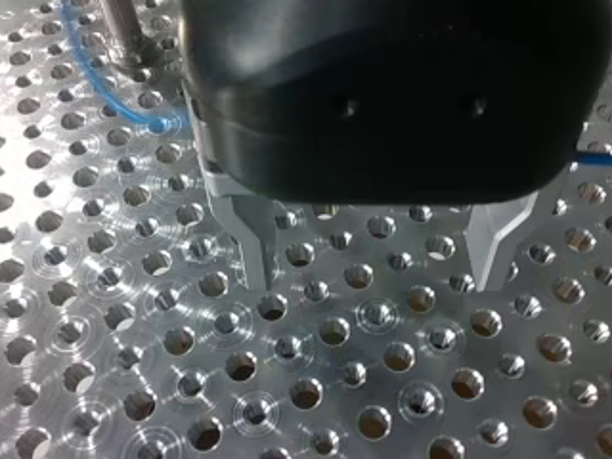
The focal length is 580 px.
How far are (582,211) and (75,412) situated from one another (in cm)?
16.7

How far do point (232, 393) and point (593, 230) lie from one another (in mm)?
125

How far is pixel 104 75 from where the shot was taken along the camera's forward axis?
23.3cm

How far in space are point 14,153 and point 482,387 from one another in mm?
177

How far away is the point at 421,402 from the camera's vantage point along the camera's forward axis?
0.158 metres

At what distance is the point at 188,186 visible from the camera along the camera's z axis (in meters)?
0.202

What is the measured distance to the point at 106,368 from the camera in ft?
0.549

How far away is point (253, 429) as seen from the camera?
0.156 m

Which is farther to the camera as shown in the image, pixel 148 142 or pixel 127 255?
pixel 148 142

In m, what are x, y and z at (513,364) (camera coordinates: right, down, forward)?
(0.059, 0.039, 0.163)

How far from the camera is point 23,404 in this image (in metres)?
0.163

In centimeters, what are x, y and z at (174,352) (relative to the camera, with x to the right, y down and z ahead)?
(-3.8, 3.6, 17.0)

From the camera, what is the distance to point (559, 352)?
16.4cm

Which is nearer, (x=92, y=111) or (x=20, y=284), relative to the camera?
(x=20, y=284)

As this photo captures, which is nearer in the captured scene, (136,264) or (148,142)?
(136,264)

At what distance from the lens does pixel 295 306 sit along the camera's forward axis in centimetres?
17.5

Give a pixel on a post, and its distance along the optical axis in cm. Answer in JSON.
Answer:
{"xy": [123, 29], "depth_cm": 22.4}

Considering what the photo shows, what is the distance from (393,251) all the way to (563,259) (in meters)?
0.054
